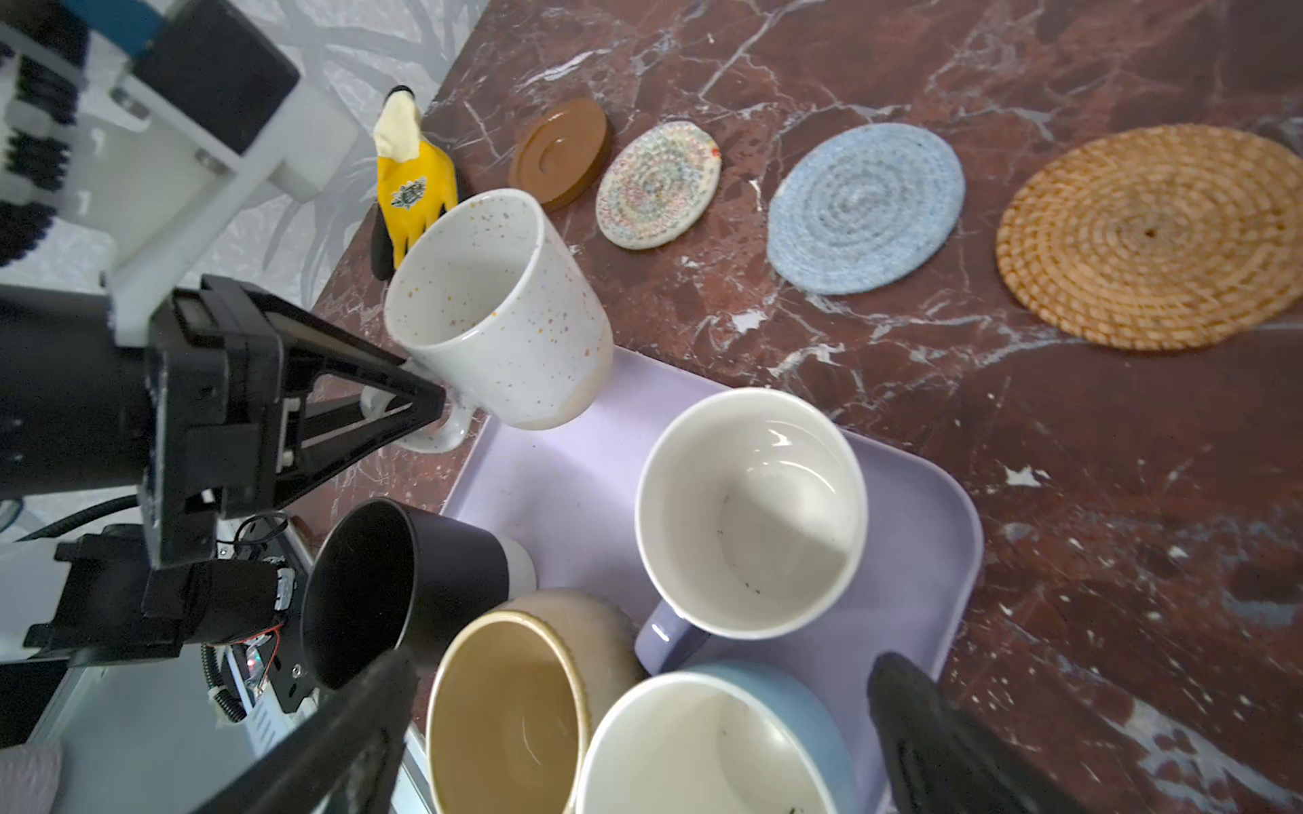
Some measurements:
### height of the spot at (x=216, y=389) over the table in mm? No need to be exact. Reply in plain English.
Its height is 210mm.

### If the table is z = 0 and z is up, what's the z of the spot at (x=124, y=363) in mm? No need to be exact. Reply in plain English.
Its height is 221mm.

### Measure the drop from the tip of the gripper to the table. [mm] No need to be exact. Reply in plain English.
The drop is 167mm.

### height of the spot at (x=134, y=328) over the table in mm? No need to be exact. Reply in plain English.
It's 224mm up.

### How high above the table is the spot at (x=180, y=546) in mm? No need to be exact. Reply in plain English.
It's 197mm up.

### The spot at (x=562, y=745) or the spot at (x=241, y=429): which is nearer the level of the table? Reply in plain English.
The spot at (x=562, y=745) is lower.

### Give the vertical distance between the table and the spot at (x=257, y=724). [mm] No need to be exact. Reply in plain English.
Its height is 0mm.

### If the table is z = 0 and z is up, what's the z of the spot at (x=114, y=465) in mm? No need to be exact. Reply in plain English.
Its height is 213mm.

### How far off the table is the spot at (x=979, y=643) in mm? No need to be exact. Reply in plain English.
Its height is 0mm.

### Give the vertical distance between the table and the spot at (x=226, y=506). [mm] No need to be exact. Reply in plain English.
It's 192mm up.

